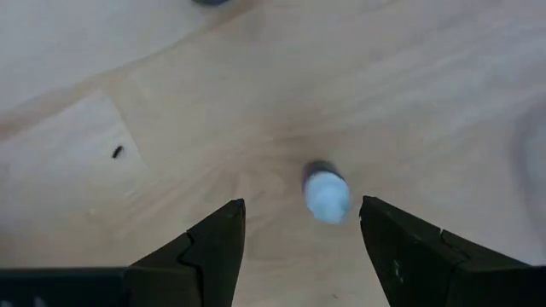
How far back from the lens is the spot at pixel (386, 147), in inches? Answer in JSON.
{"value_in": 6.1}

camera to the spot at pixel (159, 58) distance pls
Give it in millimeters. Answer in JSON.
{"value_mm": 147}

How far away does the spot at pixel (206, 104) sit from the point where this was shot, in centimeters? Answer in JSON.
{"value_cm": 15.2}

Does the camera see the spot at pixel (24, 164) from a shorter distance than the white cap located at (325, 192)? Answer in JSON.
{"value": false}

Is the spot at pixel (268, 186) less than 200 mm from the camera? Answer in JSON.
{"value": true}

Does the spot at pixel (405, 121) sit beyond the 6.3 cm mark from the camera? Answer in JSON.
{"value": true}

